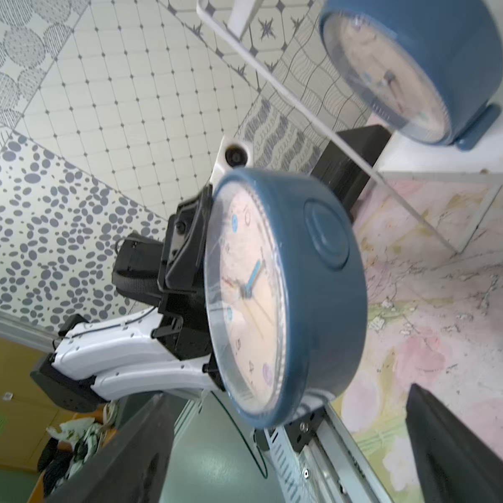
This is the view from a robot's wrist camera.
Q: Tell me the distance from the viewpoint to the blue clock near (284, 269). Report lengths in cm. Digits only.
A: 10.0
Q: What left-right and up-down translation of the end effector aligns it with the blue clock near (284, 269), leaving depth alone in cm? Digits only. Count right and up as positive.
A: [-0.2, +3.6]
